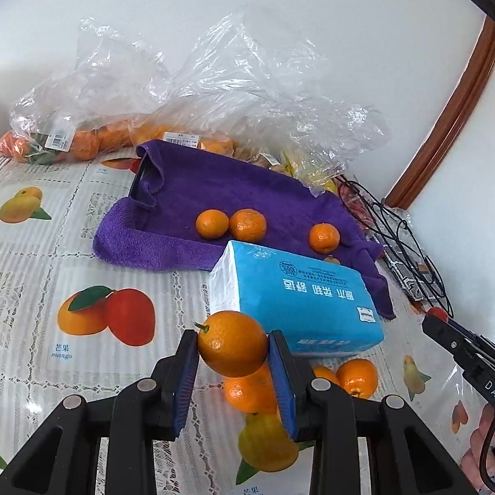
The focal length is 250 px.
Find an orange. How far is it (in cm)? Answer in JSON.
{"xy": [233, 344], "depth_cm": 10.5}
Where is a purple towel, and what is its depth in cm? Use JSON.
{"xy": [176, 191], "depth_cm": 31.0}
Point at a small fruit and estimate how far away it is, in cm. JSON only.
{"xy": [324, 235], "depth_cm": 31.7}
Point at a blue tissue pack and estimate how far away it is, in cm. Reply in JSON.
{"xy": [319, 303], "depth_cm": 19.3}
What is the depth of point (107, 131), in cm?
30.2
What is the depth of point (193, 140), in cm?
34.5
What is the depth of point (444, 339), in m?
0.146
